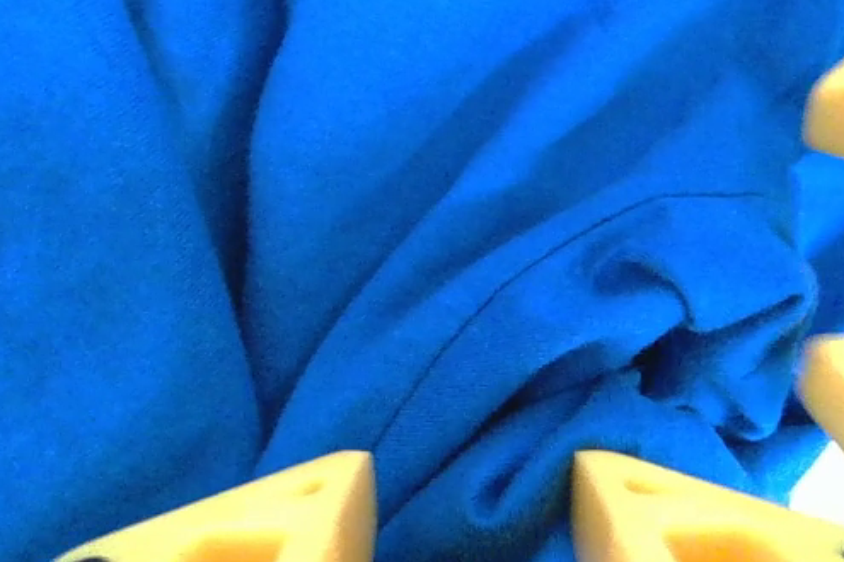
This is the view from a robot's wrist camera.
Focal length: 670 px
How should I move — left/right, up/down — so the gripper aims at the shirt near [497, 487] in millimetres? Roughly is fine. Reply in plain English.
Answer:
3 mm right and 0 mm down to line up with the shirt near [497, 487].
